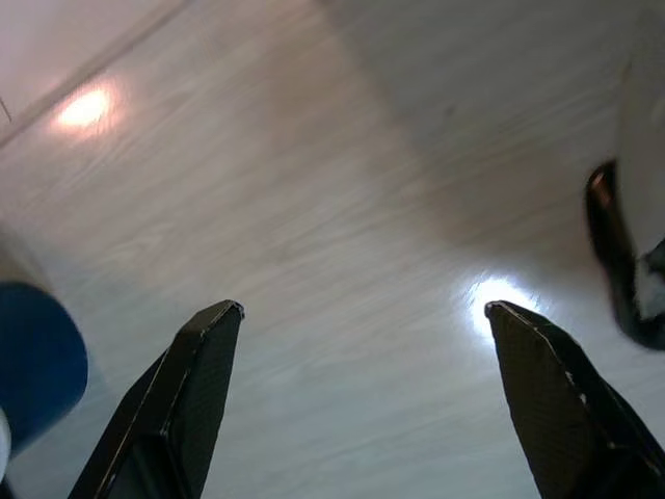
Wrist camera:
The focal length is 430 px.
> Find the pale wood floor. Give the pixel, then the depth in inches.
(312,207), 19.9 inches
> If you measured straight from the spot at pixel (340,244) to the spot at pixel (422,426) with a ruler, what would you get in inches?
9.9 inches
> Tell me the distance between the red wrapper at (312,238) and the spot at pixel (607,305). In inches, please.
Not in this picture
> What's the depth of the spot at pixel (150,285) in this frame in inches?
21.7 inches
